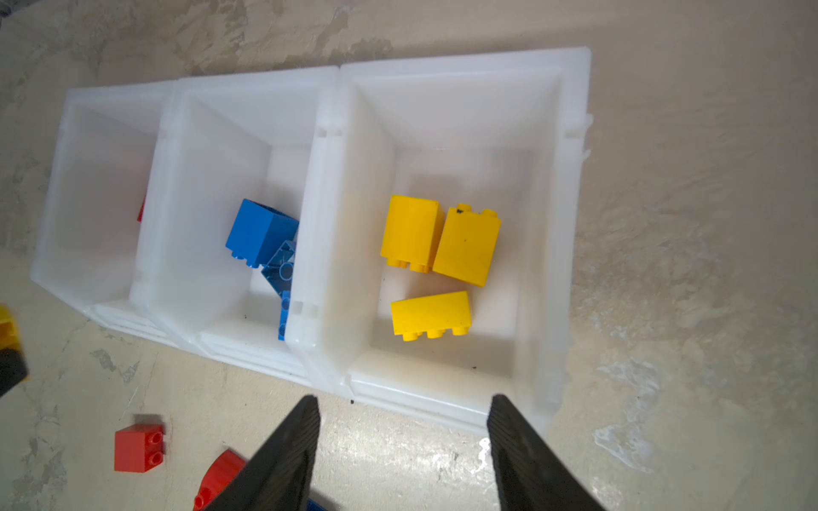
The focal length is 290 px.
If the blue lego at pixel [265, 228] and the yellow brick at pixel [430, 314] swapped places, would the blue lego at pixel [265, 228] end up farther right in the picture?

yes

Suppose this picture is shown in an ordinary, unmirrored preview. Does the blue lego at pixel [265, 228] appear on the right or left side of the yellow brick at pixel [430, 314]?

left

